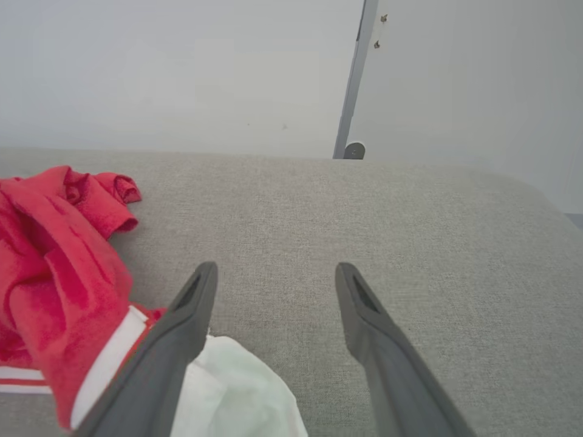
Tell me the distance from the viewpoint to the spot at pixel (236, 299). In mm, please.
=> Looks like 222 millimeters.
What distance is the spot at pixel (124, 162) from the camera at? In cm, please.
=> 34.6 centimeters from the camera.
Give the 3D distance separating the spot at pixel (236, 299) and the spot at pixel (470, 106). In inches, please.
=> That's roughly 23.8 inches.
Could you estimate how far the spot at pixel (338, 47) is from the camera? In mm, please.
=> 468 millimeters or so.
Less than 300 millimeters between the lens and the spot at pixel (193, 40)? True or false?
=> False.
